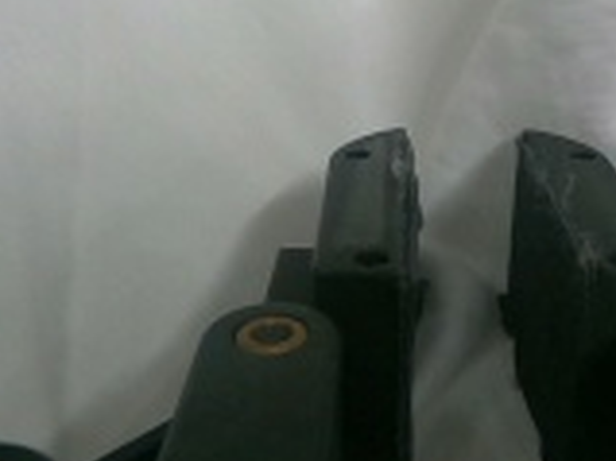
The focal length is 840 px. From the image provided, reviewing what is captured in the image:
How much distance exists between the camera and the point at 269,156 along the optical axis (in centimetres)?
11.6

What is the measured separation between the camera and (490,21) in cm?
12.3

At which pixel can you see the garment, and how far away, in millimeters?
(44, 5), 142 millimeters

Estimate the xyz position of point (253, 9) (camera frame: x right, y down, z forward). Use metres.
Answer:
(-0.008, -0.034, 0.127)

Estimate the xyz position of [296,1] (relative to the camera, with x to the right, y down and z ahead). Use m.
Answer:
(-0.002, -0.035, 0.127)

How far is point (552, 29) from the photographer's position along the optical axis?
117mm

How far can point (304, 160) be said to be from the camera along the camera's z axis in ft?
0.38

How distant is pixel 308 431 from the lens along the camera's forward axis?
6.2 cm

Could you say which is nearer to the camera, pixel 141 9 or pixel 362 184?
pixel 362 184

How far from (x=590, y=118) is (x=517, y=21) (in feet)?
0.06

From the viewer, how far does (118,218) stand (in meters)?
0.11

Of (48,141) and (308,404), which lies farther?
(48,141)

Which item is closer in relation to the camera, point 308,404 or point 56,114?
point 308,404

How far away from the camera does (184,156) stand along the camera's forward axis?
0.381 ft

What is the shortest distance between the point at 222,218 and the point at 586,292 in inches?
2.10

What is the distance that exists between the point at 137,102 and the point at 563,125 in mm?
61

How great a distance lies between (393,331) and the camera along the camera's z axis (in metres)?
0.08

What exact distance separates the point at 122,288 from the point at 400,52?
53 mm
